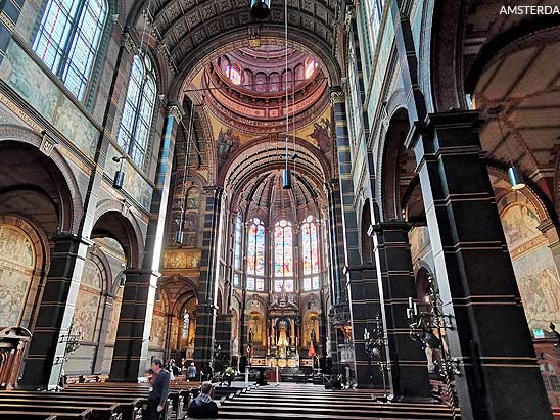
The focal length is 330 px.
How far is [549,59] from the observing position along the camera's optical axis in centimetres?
636

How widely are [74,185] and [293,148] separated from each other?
13.8m

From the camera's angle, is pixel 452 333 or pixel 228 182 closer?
pixel 452 333

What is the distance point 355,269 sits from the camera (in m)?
11.5

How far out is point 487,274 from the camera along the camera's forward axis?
13.2ft

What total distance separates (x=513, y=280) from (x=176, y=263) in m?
19.0

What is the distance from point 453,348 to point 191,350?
839 inches

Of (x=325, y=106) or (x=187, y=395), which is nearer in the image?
(x=187, y=395)

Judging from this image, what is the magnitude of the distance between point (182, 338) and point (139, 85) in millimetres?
16519

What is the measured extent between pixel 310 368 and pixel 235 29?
21.4 meters

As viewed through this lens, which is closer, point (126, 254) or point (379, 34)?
point (379, 34)

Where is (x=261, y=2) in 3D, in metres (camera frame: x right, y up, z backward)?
(-0.37, 3.90, -6.27)

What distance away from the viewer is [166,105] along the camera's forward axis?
15.0 metres

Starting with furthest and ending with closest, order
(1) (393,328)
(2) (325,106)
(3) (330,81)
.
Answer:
(2) (325,106), (3) (330,81), (1) (393,328)

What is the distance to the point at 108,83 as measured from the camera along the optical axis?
10.9 metres

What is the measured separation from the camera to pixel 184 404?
28.7 feet

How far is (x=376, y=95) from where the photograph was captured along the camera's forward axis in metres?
8.36

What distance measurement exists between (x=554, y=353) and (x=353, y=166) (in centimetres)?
805

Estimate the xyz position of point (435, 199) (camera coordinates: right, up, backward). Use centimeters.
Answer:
(207, 14, -453)

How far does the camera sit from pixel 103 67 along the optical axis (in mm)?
10542

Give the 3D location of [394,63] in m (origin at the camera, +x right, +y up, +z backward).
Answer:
(2.21, 2.83, -6.54)

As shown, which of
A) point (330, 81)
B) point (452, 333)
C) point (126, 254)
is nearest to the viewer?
point (452, 333)

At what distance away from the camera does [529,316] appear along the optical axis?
1016 centimetres
